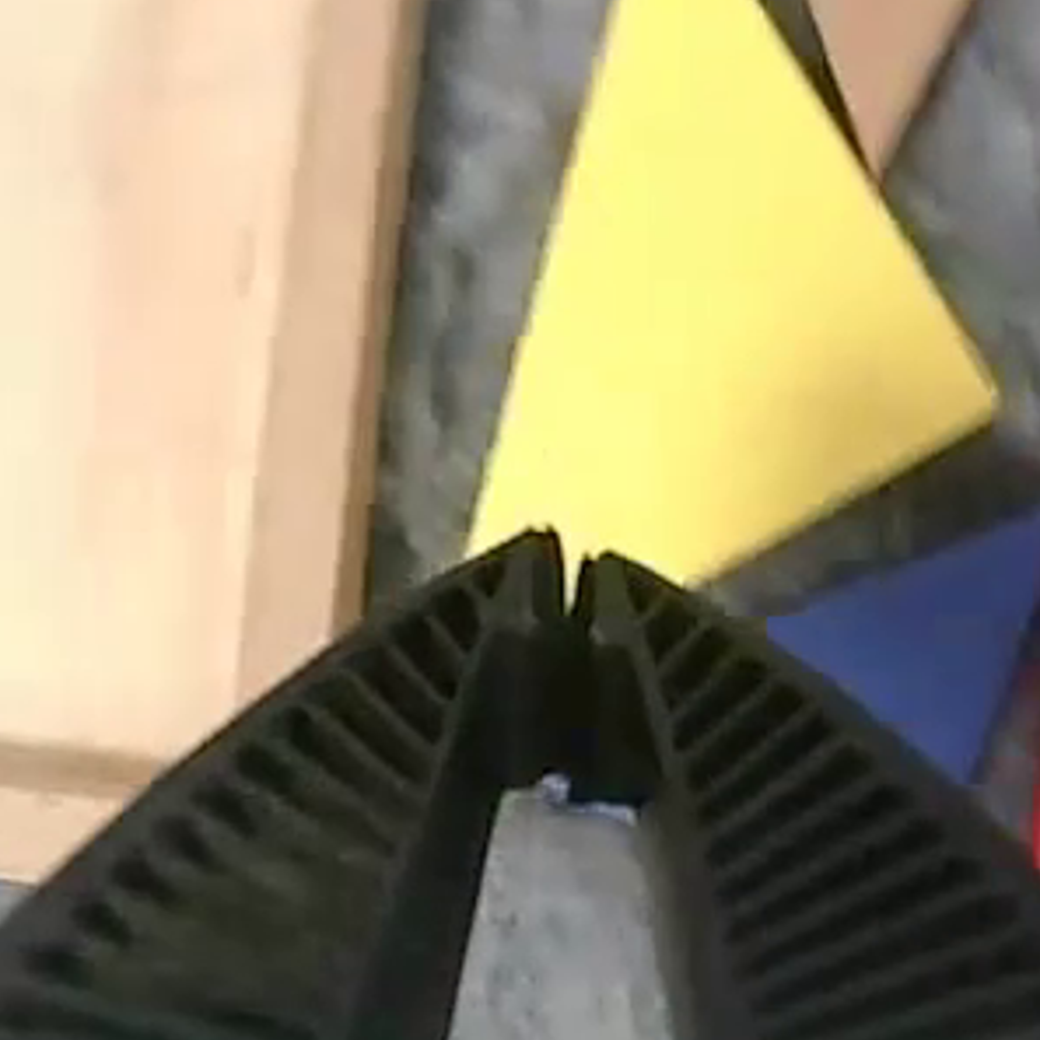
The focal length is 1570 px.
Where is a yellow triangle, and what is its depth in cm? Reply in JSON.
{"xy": [744, 351], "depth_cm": 16.5}
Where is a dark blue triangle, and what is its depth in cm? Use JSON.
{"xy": [922, 635], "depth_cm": 16.0}
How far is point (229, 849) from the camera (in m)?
0.089
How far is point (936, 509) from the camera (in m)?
0.168
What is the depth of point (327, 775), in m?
0.098
